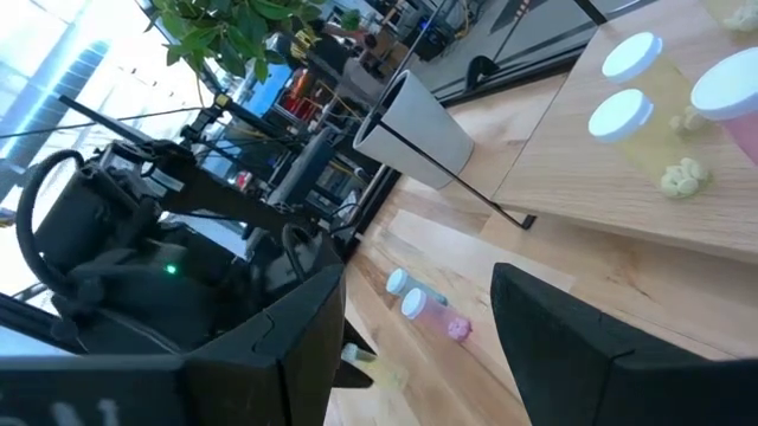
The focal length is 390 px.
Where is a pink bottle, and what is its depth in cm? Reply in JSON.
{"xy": [422, 308], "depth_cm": 33.2}
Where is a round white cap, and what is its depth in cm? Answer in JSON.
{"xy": [622, 114], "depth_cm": 17.9}
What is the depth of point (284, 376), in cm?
6.2
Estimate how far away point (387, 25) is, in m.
3.776
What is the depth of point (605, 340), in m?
0.063
